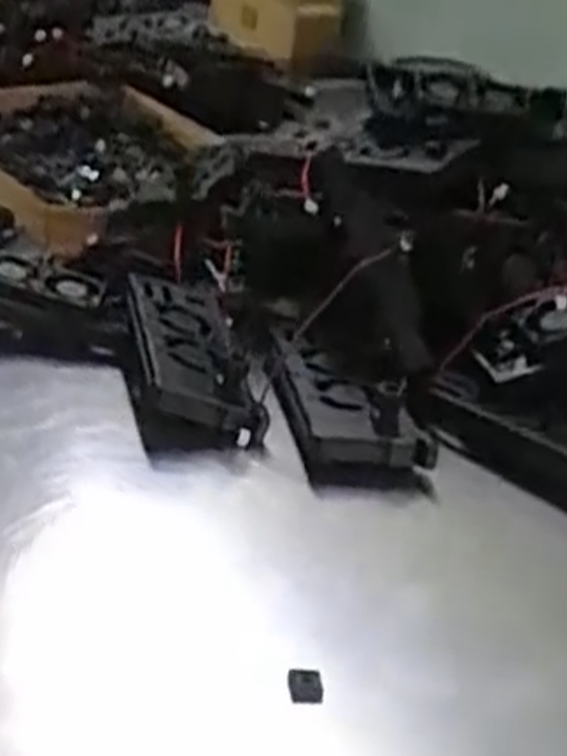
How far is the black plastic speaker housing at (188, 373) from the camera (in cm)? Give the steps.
Edges: (193, 285), (193, 452)
Physical size: about 10.2 cm
Apparent size = 452 - 285 = 167 px
Focal length: about 1100 px
Depth = focal length * physical size / apparent size = 1100 * 10.2 / 167 = 67.2 cm
